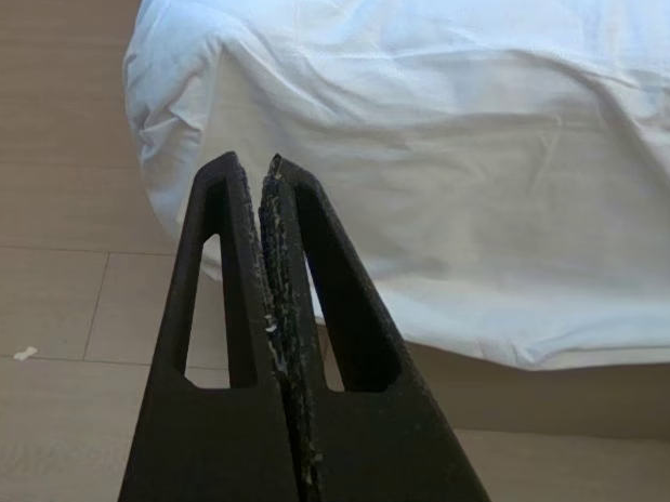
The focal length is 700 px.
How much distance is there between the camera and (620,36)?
49.4cm

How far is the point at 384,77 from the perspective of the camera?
486mm

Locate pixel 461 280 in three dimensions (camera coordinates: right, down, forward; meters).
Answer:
(0.100, 0.023, 0.603)

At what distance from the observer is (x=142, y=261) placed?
1017mm

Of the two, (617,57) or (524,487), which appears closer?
(617,57)

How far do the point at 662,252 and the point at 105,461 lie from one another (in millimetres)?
617

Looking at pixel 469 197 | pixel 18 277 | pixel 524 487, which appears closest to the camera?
pixel 469 197

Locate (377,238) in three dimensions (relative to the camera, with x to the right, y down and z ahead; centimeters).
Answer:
(3.0, -1.1, 56.6)

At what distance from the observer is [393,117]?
0.492m

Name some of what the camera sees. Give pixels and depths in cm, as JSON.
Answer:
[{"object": "duvet", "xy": [510, 89], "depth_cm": 48.9}]

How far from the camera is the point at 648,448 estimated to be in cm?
92.1

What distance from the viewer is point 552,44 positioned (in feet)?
1.591

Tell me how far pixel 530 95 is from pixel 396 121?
0.292 feet

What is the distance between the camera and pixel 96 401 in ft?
2.813

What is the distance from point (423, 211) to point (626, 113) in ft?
0.485

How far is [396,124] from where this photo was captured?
0.495 metres

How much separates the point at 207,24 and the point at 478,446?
61.8cm

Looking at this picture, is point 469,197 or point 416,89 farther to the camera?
point 469,197
